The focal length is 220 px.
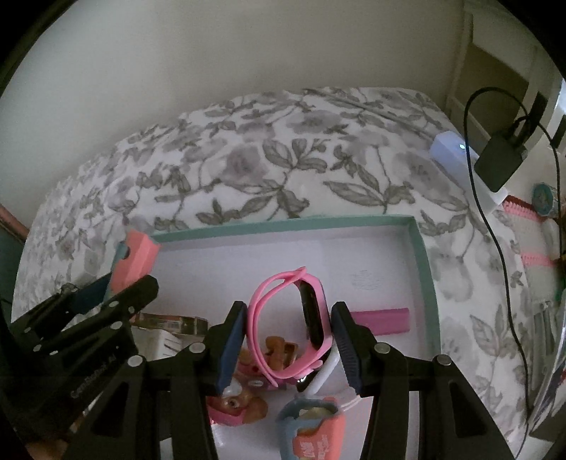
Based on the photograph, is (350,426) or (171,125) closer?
(350,426)

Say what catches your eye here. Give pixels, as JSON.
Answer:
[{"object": "black adapter", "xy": [495, 159]}, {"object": "pink smart band", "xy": [287, 318]}]

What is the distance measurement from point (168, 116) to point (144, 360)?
0.51 m

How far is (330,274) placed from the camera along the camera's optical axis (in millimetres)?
174

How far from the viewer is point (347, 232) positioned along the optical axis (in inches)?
7.00

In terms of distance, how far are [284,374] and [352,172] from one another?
0.20 m

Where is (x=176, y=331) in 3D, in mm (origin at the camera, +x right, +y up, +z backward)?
(-87, -65, -148)

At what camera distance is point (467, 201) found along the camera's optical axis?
0.609 ft

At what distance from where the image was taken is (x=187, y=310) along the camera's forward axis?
0.18 meters

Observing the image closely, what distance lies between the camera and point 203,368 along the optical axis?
68mm

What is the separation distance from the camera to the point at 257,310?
0.11 m

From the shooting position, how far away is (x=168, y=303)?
182 mm

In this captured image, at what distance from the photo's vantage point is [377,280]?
0.545 ft

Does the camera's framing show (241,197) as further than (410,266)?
Yes

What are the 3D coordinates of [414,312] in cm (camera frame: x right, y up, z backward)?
(10.3, -5.1, -14.9)

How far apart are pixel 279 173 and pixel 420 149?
0.19m

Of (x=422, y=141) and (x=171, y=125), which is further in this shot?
(x=171, y=125)

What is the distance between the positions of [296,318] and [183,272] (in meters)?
0.12
